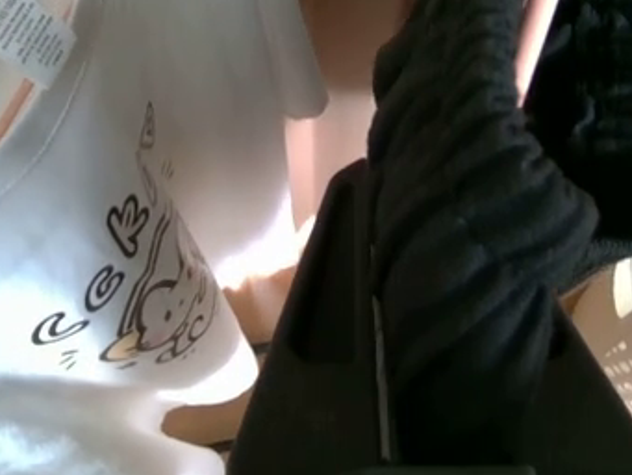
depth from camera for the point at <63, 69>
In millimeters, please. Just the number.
257

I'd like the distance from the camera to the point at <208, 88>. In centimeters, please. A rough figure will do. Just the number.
45

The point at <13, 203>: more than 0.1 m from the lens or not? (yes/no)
yes

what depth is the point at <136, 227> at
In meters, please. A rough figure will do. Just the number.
0.37

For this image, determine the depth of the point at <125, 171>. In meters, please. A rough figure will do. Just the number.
0.35

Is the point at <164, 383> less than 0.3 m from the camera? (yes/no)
no

